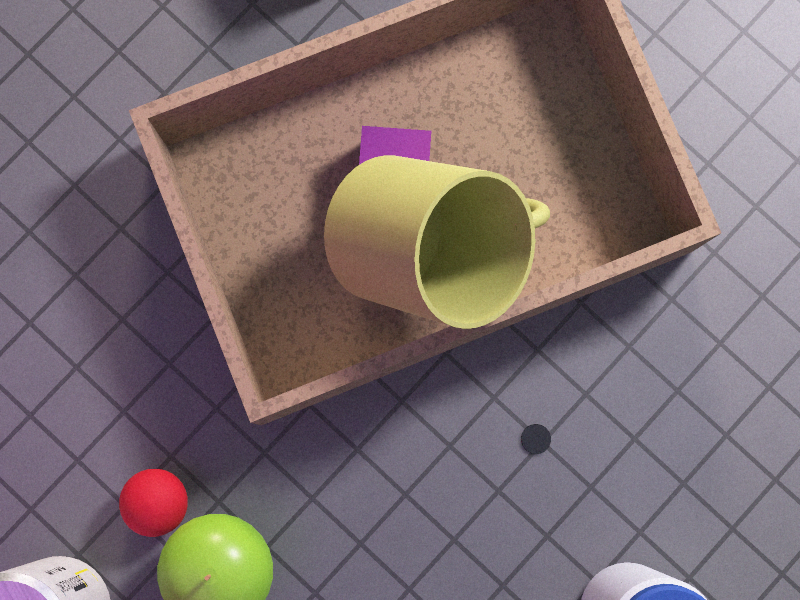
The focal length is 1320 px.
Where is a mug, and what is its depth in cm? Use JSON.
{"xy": [455, 244], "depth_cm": 80.7}
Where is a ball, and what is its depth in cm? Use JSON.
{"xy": [153, 502], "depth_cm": 79.3}
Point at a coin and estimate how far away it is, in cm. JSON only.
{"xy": [536, 439], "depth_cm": 84.0}
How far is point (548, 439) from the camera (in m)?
0.840
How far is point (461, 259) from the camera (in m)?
0.800
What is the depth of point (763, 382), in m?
0.849
